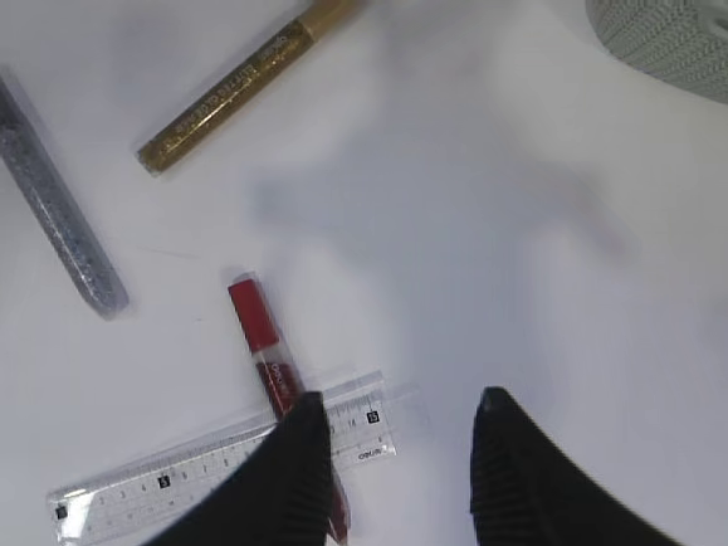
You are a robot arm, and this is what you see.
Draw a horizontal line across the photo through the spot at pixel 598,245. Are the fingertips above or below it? Below
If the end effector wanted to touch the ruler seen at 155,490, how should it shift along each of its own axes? 11.0 cm to the left, 13.3 cm down, 12.3 cm forward
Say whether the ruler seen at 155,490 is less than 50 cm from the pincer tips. Yes
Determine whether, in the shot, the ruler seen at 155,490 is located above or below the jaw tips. Below
